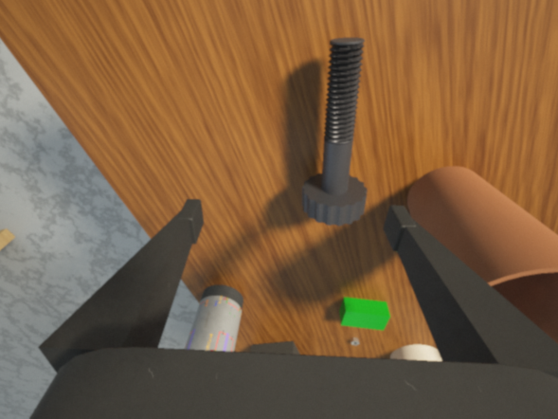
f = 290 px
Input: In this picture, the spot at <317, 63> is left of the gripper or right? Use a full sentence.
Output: To reach the spot at <317, 63>, the hand has to go right.
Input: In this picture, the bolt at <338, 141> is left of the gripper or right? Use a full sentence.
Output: To reach the bolt at <338, 141>, the hand has to go right.
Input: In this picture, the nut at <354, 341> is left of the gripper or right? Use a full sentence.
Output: To reach the nut at <354, 341>, the hand has to go right.
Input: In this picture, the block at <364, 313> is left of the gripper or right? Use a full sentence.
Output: To reach the block at <364, 313>, the hand has to go right.
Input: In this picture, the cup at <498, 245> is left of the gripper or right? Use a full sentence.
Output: To reach the cup at <498, 245>, the hand has to go right.
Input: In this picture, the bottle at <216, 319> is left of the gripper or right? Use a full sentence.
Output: To reach the bottle at <216, 319>, the hand has to go left.
